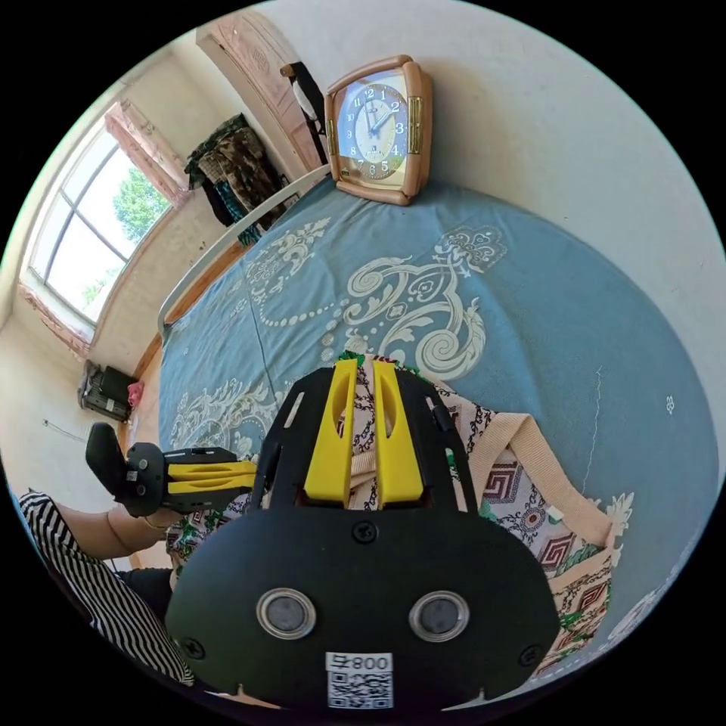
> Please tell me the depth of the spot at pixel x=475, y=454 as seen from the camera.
7.5 in
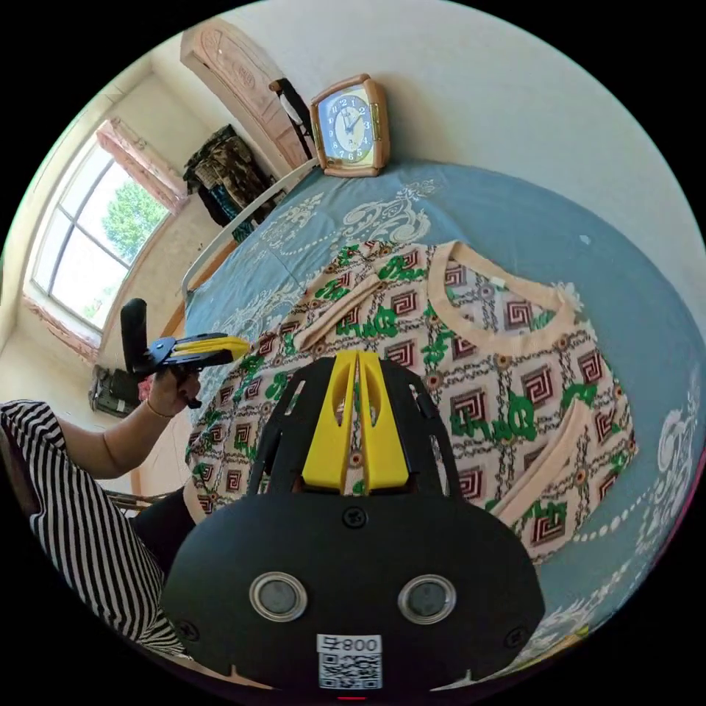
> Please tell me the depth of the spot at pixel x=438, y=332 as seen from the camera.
10.6 in
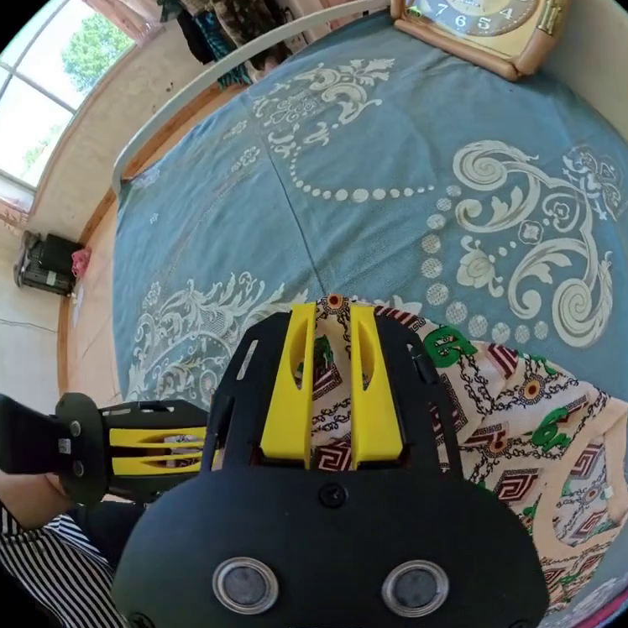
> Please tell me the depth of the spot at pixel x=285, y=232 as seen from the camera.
11.2 in
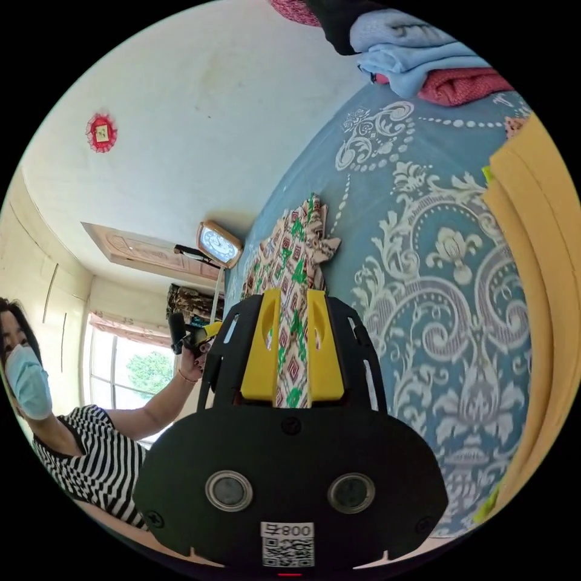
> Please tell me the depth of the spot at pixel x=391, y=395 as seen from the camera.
6.1 in
